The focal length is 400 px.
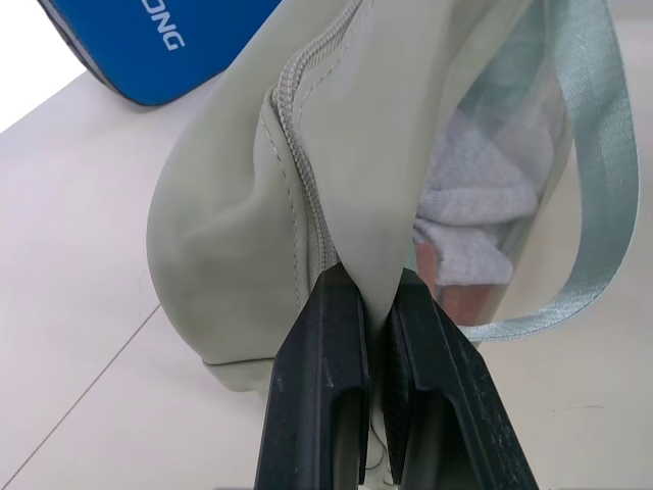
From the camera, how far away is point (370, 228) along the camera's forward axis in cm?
7.1

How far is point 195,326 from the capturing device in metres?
0.118

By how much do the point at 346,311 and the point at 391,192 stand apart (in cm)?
2.2

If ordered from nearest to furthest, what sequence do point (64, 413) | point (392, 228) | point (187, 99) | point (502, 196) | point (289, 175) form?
point (392, 228) → point (289, 175) → point (502, 196) → point (64, 413) → point (187, 99)

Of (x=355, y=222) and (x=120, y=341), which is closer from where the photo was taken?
(x=355, y=222)

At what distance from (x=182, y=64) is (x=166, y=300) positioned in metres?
0.364

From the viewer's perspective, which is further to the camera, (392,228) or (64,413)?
(64,413)

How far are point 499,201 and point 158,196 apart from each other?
14.1cm

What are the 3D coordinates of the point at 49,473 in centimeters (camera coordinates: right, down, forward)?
(-14.5, 11.9, 20.9)

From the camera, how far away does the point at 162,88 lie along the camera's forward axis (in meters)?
0.400

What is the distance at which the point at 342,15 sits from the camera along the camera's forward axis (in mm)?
104

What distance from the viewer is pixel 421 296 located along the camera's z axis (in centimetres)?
7.1

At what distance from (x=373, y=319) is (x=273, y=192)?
0.131 feet

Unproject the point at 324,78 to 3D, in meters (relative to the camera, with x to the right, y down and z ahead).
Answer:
(0.000, -0.039, 0.093)

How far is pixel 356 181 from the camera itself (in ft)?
0.245

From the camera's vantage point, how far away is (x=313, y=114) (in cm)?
8.9

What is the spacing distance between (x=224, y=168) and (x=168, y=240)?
24 mm

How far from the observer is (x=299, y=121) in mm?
92

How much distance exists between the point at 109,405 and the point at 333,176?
0.217 meters

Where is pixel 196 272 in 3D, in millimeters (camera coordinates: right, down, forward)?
(-34, 7, 105)

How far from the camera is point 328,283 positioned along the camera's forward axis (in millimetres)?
77

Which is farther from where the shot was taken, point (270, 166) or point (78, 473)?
point (78, 473)

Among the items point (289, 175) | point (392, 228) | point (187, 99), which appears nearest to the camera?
point (392, 228)
